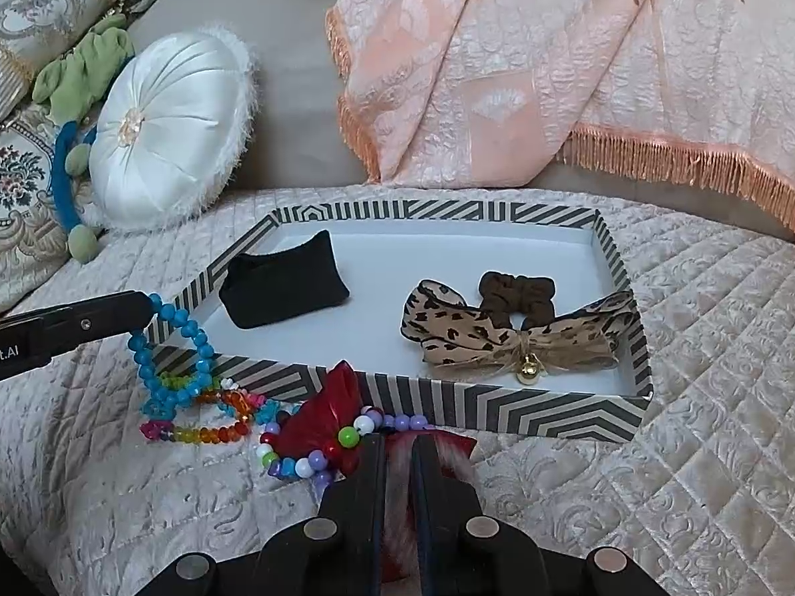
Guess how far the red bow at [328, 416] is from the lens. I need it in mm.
191 millimeters
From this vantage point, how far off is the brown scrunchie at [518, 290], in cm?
26.0 centimeters
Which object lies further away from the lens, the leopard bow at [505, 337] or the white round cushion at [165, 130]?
the white round cushion
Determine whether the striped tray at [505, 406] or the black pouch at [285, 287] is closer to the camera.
the striped tray
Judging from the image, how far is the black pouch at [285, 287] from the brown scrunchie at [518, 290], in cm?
16.6 centimeters
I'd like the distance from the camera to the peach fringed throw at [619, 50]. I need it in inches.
12.3 inches
